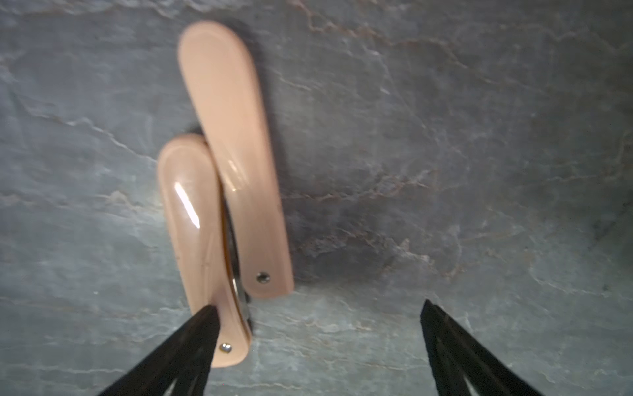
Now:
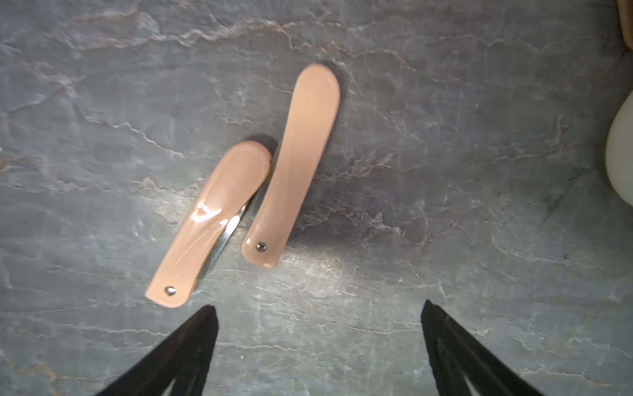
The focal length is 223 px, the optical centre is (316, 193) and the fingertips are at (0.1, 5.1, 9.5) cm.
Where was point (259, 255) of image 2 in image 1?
[261, 286]
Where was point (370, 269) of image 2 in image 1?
[390, 301]
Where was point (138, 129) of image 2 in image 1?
[103, 128]
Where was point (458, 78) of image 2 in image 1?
[516, 79]
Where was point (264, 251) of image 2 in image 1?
[268, 283]
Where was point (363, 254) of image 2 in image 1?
[384, 285]
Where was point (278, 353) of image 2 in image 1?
[279, 391]
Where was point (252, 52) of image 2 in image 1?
[257, 31]
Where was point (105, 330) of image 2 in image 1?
[68, 371]
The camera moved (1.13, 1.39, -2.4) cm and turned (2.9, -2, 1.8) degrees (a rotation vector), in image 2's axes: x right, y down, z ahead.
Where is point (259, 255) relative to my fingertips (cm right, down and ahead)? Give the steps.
In image 1: (261, 286)
Lens distortion: small
Corrected for the turn = (261, 286) rotated by (-2.9, 2, -1.8) degrees = (271, 300)
Parallax in y = 300 - 255 = 45 px
Pixels from centre = 300 - 193 = 107 px
Depth = (focal length * move down - pixels from centre * move ahead) / parallax = (223 * 1.39 - 107 * (-2.4)) / 45 = (309.97 - (-256.8)) / 45 = 566.77 / 45 = 12.6 cm
Right of the camera ~ -3.2 cm
Down from the camera ~ 3.2 cm
Offset = (right, down, depth) - fingertips = (-3.2, 3.2, 12.6) - (0.1, 5.1, 9.5) = (-3.3, -1.9, 3.1) cm
If I closed now, would that point be between the fingertips? no
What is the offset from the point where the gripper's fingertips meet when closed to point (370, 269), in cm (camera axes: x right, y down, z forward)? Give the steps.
In image 1: (390, 301)
Lens distortion: small
Corrected for the turn = (390, 301) rotated by (-2.9, 2, -1.8) degrees = (405, 314)
Parallax in y = 314 - 269 = 45 px
Pixels from centre = 314 - 193 = 121 px
Depth = (focal length * move down - pixels from centre * move ahead) / parallax = (223 * 1.39 - 121 * (-2.4)) / 45 = (309.97 - (-290.4)) / 45 = 600.37 / 45 = 13.3 cm
Right of the camera ~ 3.2 cm
Down from the camera ~ 4.2 cm
Offset = (right, down, depth) - fingertips = (3.2, 4.2, 13.3) - (0.1, 5.1, 9.5) = (3.1, -0.9, 3.8) cm
If I closed now, would that point be between the fingertips? no
